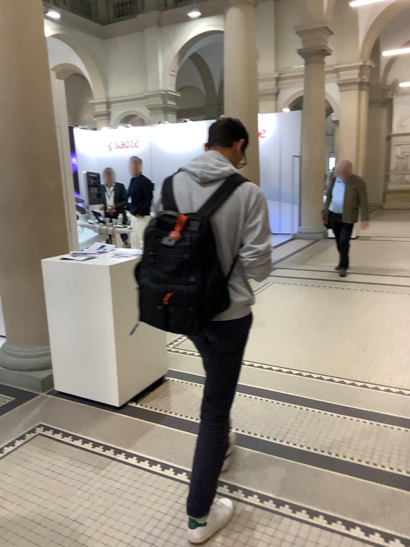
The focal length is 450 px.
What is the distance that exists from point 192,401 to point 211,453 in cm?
129

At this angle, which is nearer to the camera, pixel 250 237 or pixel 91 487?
pixel 250 237

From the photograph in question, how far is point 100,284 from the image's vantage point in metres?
2.93

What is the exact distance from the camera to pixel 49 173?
3.38 m

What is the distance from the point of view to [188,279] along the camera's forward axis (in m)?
1.64

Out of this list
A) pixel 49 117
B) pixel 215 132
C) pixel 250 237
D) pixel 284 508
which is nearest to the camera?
pixel 250 237

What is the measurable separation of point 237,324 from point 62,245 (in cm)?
212

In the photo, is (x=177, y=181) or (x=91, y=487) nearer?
(x=177, y=181)

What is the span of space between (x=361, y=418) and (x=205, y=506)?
1347 millimetres

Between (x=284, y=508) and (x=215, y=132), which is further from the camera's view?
(x=284, y=508)

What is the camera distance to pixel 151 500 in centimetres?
218

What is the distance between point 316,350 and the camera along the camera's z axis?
398 centimetres

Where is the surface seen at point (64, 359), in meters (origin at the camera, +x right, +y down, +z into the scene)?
(-1.00, 0.61, 3.21)

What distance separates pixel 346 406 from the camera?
118 inches

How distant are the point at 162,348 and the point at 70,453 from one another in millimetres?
1089

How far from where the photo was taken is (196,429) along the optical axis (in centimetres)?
261

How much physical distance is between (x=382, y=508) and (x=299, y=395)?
1.13m

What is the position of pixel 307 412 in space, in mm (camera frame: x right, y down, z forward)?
(659, 910, 2945)

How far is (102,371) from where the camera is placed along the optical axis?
121 inches

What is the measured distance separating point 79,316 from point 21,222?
86 centimetres

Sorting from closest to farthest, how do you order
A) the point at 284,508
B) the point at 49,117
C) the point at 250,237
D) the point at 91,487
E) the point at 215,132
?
the point at 250,237
the point at 215,132
the point at 284,508
the point at 91,487
the point at 49,117

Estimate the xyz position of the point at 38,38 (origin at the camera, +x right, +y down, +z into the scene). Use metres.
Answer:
(-1.17, -1.64, 3.19)

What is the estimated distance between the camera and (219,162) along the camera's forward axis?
1828 mm
